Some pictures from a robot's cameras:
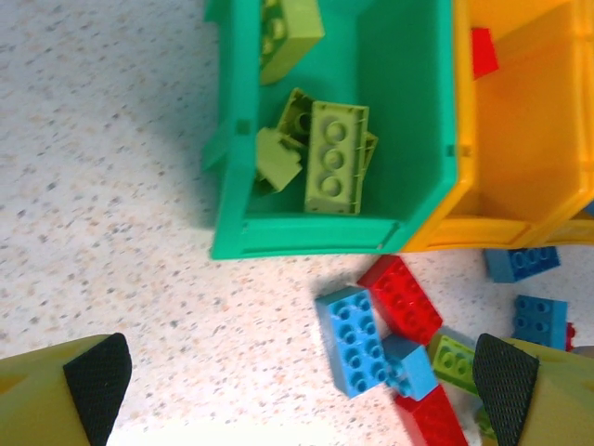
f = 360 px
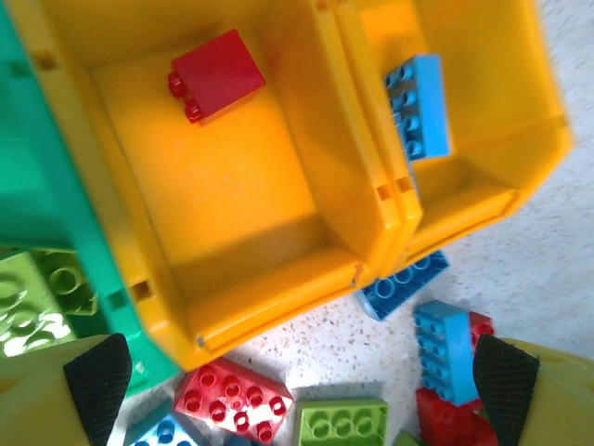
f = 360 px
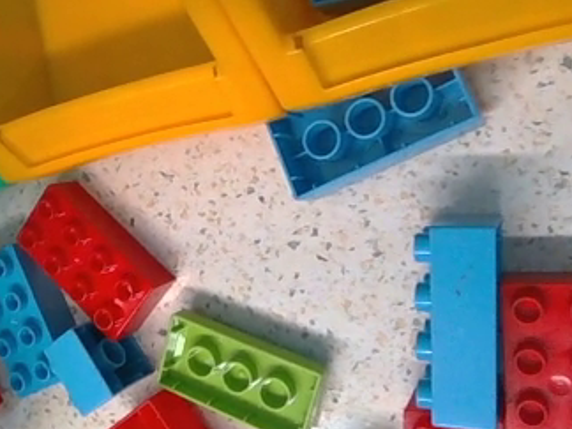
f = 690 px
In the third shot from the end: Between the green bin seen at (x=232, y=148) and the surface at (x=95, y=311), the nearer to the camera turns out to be the green bin seen at (x=232, y=148).
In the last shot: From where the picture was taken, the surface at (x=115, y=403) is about 30.2cm away.
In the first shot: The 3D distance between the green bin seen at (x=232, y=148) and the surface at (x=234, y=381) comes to 14.7cm.
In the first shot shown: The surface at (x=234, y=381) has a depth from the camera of 21.8cm.
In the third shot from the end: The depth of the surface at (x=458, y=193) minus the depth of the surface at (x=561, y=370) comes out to 12.8cm.
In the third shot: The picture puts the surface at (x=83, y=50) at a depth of 28.1cm.
